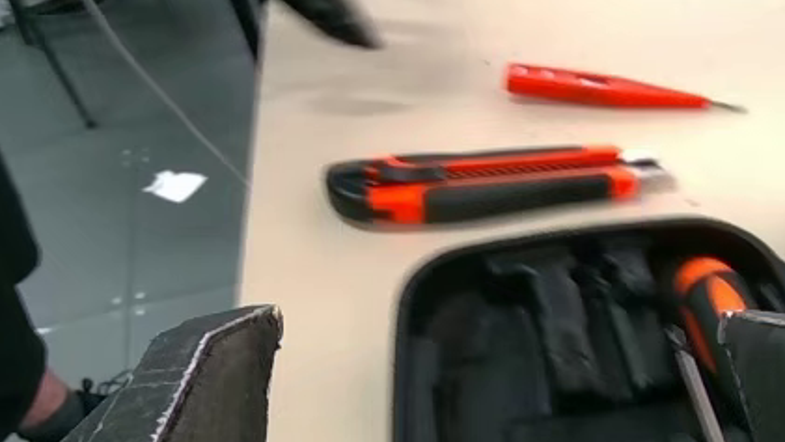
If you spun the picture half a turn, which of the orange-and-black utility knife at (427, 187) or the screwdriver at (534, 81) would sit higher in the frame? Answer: the orange-and-black utility knife
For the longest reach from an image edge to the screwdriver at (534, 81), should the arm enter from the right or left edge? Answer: left
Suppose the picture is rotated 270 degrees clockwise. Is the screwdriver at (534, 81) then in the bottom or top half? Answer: top
